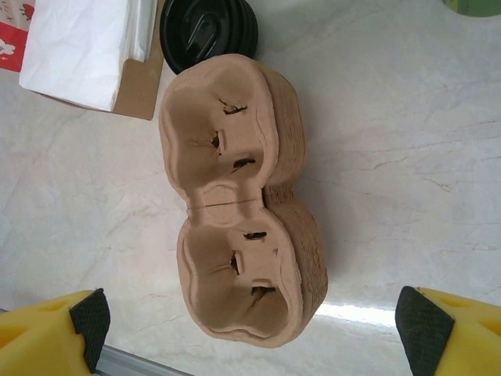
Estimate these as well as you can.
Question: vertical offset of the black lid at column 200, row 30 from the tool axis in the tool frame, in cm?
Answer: up 7.9

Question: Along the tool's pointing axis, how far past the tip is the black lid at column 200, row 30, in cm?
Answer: 26.4

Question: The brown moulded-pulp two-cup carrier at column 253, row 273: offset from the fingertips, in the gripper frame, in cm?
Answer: right 0.3, down 10.9, forward 13.7

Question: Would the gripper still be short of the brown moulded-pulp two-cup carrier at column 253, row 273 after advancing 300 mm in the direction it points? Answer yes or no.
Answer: no

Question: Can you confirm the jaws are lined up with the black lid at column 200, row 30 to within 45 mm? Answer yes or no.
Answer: no

